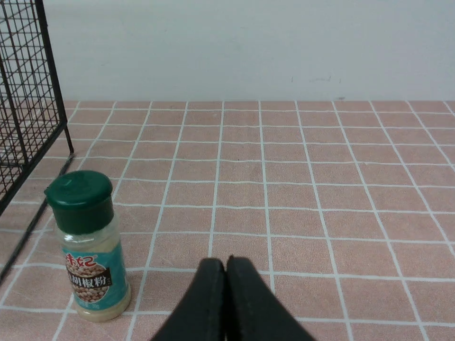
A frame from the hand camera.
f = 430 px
Hey, how wide's the bottle?
My estimate is 35 mm.
How far away does the bottle sit from the point where this was shot?
251 mm, roughly.
